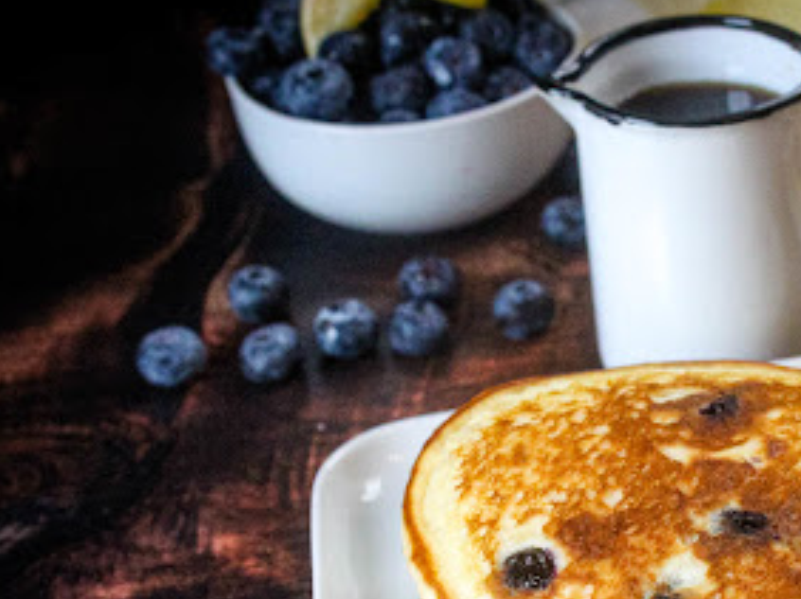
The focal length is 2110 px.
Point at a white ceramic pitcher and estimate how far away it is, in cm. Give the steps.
Pixel: (711, 191)
Endpoints: (688, 18), (731, 356)
Span in pixels = √((731 − 688)² + (356 − 18)²) = 341 px
Real span ≈ 8.1 cm
Depth = focal length × real span / span in pixels = 2110 × 8.1 / 341 = 50.1 cm
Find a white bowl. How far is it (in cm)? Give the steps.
Pixel: (407, 160)
Endpoints: (259, 166), (560, 154)
Span in pixels = √((560 − 259)² + (166 − 154)²) = 301 px
Real span ≈ 8.3 cm
Depth = focal length × real span / span in pixels = 2110 × 8.3 / 301 = 58.2 cm
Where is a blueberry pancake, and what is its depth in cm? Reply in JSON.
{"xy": [720, 597], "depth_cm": 40.2}
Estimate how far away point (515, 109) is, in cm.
57.8
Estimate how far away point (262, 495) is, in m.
0.515
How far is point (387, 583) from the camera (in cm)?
46.2
